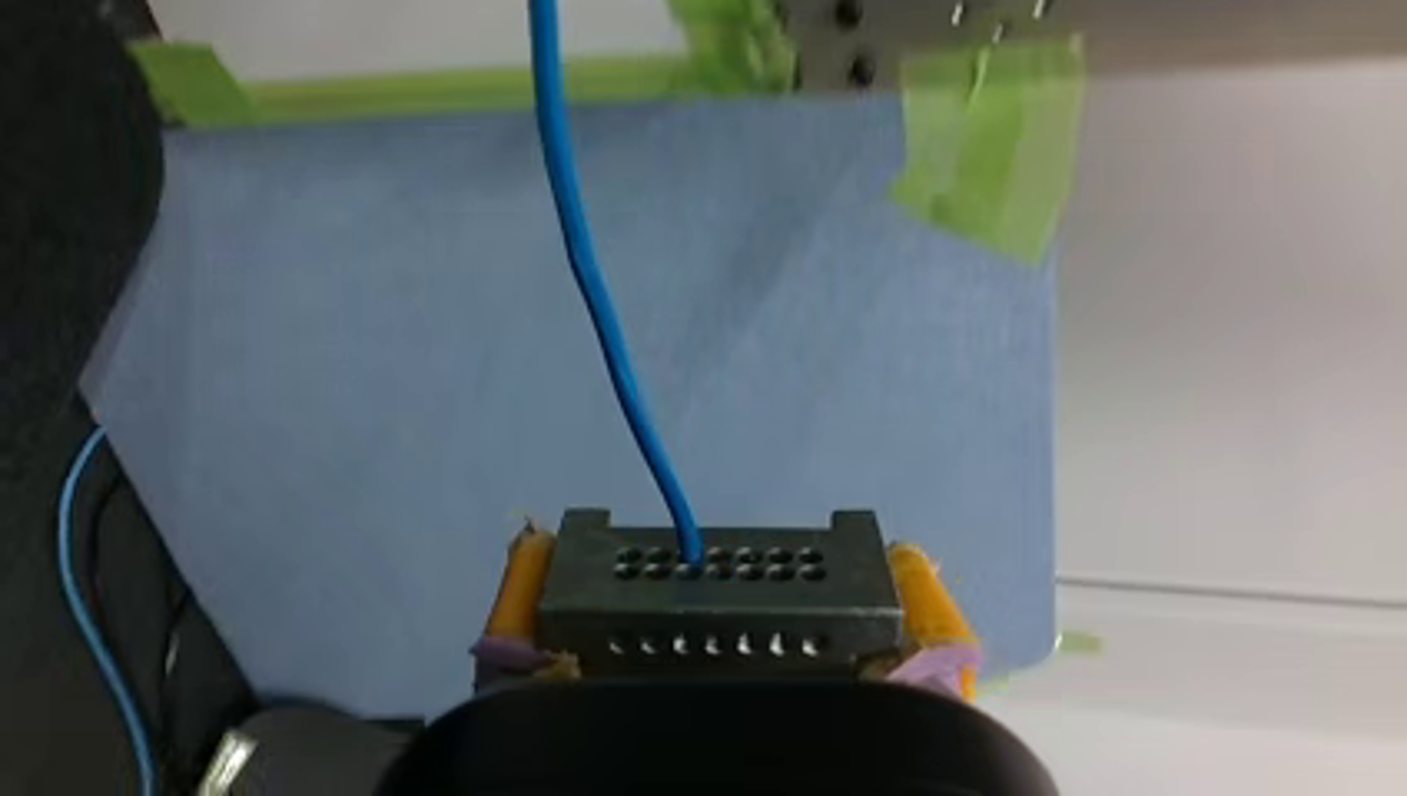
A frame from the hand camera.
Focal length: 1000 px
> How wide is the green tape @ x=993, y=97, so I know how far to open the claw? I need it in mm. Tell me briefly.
The span of the green tape @ x=993, y=97 from edge to edge is 69 millimetres.
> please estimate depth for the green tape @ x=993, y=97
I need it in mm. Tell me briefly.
The green tape @ x=993, y=97 has a depth from the camera of 417 millimetres.
